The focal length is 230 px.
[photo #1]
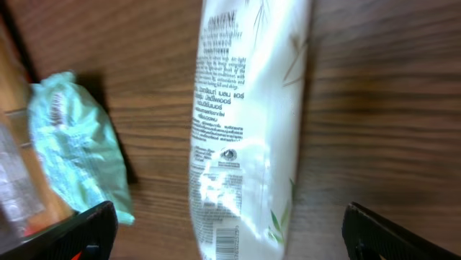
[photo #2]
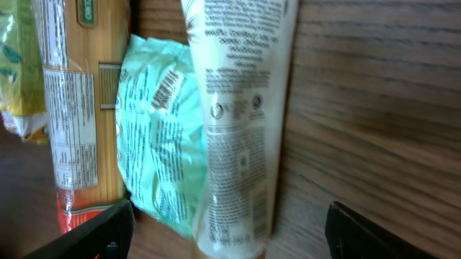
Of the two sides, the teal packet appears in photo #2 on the left.
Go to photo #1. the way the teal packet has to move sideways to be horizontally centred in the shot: right.
